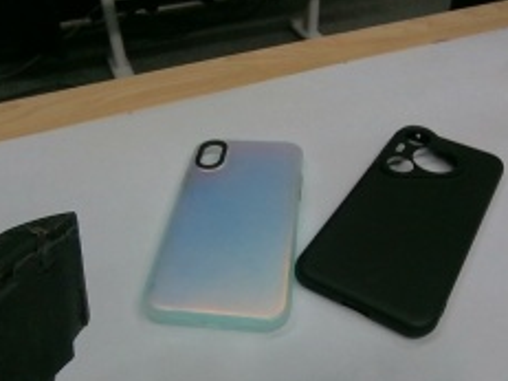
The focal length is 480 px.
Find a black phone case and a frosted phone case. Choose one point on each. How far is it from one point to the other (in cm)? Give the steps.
Black phone case: pixel (383, 256), depth: about 25.8 cm
Frosted phone case: pixel (221, 269), depth: about 25.1 cm
Difference in the image plane: about 8.7 cm
Depth difference = 25.8 - 25.1 = 0.7 cm
Distance = sqrt(difference in the image plane^2 + depth difference^2) = sqrt(8.7^2 + 0.7^2) = 8.7 cm
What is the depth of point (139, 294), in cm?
25.1
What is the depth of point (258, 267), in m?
0.252
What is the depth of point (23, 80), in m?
1.672
